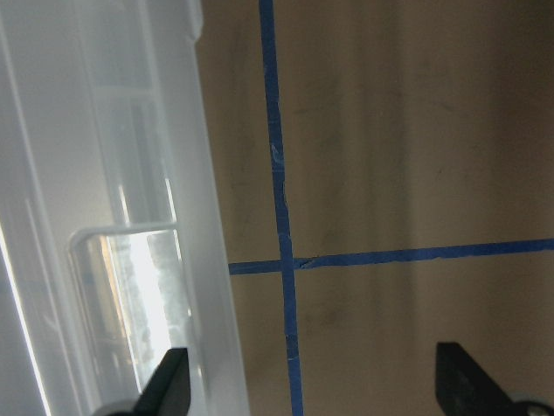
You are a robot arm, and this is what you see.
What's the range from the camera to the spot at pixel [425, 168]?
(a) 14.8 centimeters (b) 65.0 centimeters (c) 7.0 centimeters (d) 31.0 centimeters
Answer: d
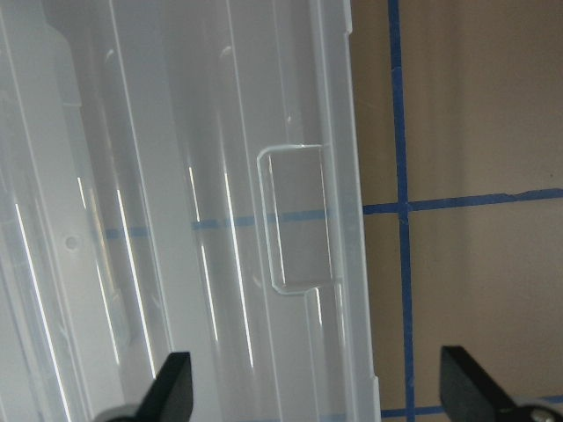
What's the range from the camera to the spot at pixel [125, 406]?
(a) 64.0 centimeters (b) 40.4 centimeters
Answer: b
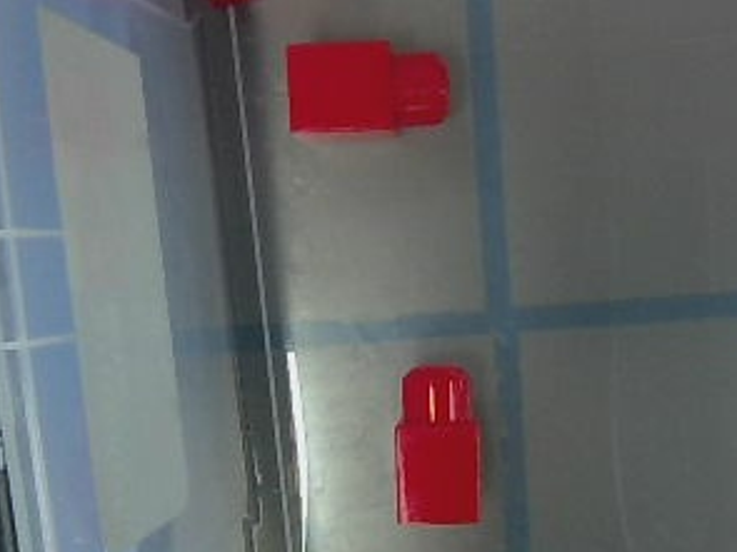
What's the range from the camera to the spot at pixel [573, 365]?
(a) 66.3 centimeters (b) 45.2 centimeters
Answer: b
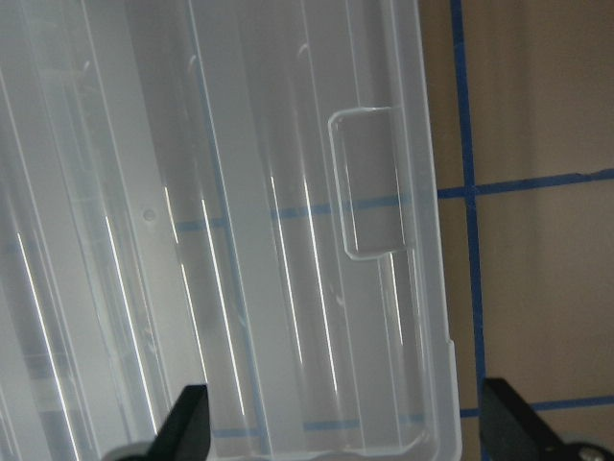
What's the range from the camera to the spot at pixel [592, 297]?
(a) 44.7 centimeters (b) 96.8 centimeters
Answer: a
